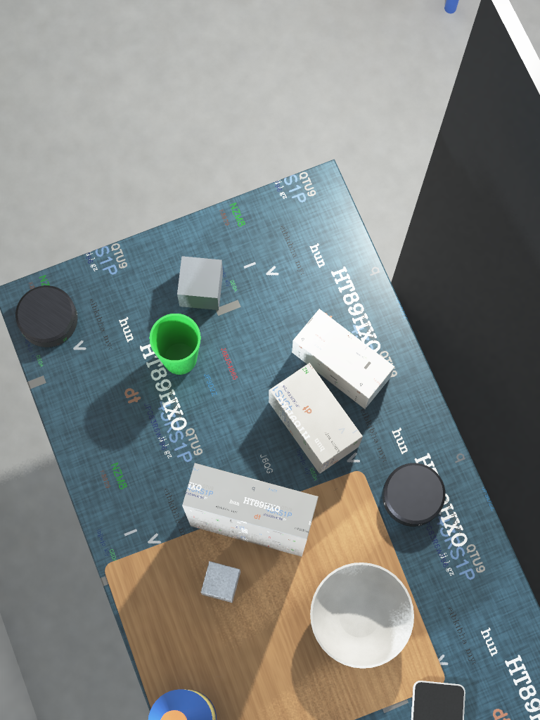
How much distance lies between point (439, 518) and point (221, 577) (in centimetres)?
31.7

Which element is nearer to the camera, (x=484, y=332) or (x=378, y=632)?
(x=378, y=632)

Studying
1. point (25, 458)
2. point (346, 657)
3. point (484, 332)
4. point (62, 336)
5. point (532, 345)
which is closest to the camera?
point (346, 657)

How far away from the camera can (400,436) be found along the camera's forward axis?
178.3cm

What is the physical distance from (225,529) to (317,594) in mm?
150

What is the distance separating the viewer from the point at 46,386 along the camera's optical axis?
1.797 m

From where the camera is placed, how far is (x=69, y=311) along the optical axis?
5.872ft

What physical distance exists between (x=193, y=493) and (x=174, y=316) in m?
0.278

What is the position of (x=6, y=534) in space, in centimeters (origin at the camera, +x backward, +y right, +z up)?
(-261.3, -54.8, -36.4)

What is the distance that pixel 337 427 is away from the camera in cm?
170.8

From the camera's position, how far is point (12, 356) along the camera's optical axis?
8.897 feet

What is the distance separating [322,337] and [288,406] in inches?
4.41

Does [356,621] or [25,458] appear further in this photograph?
[25,458]

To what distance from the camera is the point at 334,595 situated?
1712mm

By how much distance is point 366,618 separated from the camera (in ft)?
5.616

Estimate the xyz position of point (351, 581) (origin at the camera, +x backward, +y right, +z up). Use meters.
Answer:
(-1.713, 0.112, -0.302)

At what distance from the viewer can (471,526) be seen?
1.750 m
